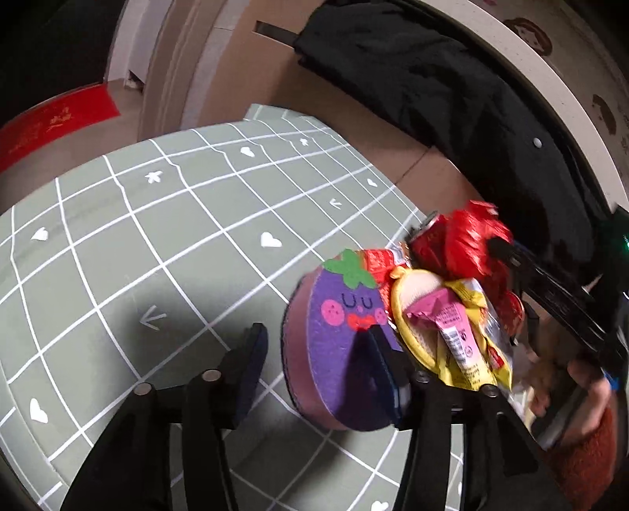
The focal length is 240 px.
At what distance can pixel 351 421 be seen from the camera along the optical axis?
9.9 cm

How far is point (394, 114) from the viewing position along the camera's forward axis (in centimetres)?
27.6

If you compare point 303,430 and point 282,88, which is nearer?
point 303,430

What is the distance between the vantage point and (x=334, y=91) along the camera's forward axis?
0.324 metres

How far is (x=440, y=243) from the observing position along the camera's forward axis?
22.8 cm

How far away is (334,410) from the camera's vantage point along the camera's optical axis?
0.097m

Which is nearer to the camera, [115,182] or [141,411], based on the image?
[141,411]

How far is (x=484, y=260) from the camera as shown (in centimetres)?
17.9

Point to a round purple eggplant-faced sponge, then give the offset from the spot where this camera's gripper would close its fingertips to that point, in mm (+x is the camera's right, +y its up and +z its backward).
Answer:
[338,354], offset (12, -9, 17)

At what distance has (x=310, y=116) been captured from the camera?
14.32 inches

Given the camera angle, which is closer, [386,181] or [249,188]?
[249,188]

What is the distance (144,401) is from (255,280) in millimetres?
102

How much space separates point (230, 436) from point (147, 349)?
0.060m

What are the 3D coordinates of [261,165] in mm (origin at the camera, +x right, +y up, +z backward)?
(-52, 96, -214)

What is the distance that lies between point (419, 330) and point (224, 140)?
24.8cm

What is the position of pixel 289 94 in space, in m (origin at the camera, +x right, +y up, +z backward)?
(-0.047, 0.316, -0.362)

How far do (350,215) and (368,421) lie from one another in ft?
0.623

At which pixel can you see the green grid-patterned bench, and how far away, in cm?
(165, 243), 12.9 cm

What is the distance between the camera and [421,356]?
15.5 cm
